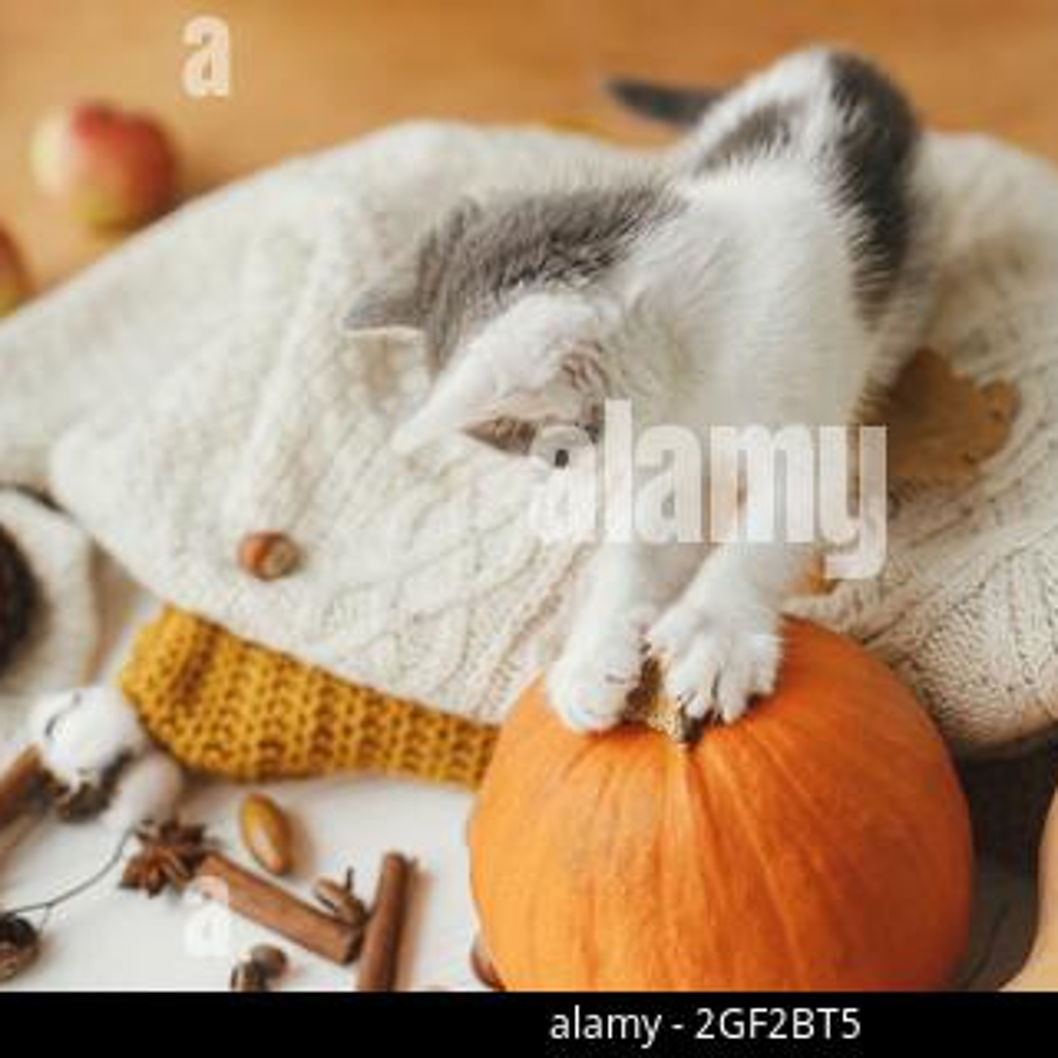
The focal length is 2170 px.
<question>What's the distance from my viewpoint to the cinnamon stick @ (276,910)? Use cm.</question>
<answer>around 72.4 cm</answer>
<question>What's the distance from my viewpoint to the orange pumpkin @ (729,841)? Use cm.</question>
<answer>around 62.4 cm</answer>
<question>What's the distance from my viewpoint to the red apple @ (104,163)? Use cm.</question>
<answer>around 105.6 cm</answer>
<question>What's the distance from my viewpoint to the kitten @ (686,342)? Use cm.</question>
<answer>around 66.5 cm</answer>
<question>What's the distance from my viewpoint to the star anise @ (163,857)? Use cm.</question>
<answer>around 74.0 cm</answer>
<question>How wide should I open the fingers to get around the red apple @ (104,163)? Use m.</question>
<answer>around 0.073 m</answer>
